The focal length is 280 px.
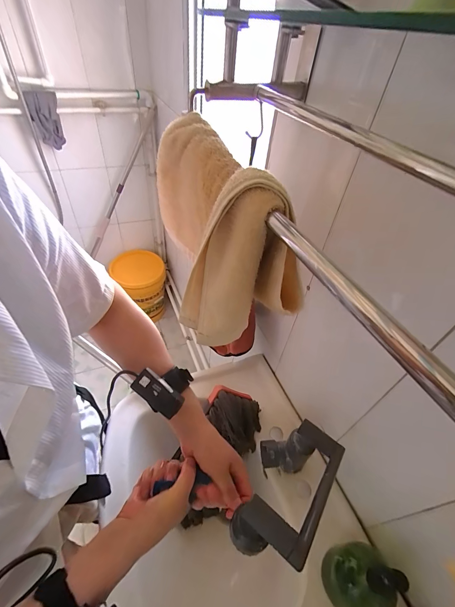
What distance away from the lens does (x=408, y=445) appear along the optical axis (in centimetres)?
38.3

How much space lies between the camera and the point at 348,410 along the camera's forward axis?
0.557 m

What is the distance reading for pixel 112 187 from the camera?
1.320 metres

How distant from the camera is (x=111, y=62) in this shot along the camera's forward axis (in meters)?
1.002

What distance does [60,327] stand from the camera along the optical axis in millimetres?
278

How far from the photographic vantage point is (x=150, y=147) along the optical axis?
1.217m

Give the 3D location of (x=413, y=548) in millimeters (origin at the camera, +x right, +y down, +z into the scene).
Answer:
(250, 328, 377)

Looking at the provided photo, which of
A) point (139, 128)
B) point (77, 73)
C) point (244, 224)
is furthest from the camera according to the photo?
point (139, 128)

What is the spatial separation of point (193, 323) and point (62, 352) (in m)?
0.139

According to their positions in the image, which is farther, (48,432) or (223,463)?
(223,463)

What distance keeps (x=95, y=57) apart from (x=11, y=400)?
4.096 feet

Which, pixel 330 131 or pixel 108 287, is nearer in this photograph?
pixel 330 131

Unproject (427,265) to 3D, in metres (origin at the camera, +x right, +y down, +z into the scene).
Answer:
(0.365, -0.070, 0.512)

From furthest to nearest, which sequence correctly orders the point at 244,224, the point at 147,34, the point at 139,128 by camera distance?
1. the point at 139,128
2. the point at 147,34
3. the point at 244,224

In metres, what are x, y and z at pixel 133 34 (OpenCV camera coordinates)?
(-0.319, -0.914, 0.955)

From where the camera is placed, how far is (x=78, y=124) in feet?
3.587

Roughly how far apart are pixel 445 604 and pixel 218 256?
1.688 feet

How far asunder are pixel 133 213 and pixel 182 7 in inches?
34.86

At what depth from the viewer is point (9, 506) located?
22.4 cm

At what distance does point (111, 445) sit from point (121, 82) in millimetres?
1205

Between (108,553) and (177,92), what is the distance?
44.13 inches

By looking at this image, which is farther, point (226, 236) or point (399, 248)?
point (399, 248)

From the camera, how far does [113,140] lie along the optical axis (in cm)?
117.5
